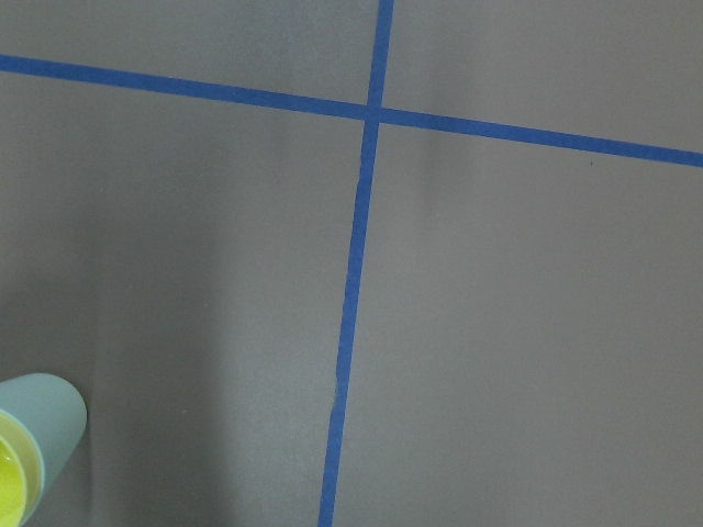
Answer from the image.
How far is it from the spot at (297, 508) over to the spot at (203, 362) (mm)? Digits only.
124
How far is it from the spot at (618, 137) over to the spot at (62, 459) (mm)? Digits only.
419
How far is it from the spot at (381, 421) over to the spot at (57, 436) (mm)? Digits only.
203
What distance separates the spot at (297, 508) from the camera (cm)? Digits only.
35.9
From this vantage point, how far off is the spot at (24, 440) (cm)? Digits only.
25.6
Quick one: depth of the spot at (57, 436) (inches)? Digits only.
11.3
